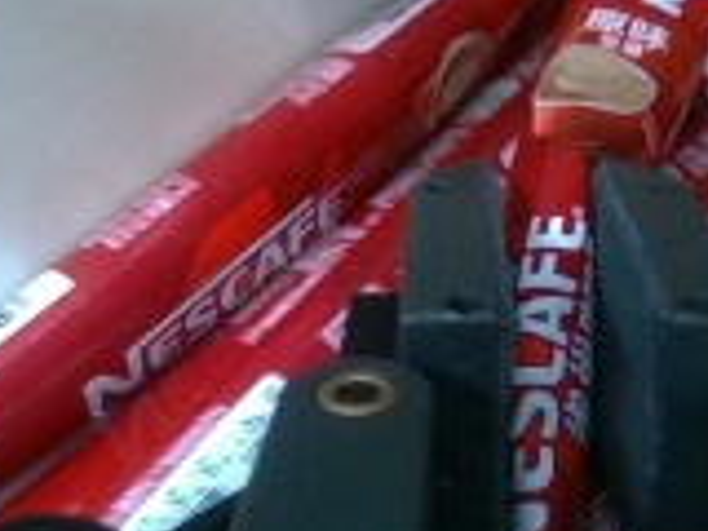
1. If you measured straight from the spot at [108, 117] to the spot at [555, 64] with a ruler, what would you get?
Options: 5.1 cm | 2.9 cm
5.1 cm
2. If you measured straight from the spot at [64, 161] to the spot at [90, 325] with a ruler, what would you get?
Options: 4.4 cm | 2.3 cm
2.3 cm
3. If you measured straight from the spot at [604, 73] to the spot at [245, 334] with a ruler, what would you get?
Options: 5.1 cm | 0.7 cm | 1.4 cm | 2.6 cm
5.1 cm
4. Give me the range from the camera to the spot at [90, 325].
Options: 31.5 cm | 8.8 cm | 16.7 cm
8.8 cm
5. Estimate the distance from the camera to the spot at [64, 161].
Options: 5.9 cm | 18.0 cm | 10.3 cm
10.3 cm
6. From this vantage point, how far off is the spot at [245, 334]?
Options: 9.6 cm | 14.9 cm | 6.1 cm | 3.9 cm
9.6 cm
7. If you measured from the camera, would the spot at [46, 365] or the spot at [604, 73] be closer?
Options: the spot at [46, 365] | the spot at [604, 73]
the spot at [46, 365]
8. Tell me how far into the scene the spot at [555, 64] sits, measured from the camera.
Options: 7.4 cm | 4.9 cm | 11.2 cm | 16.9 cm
11.2 cm
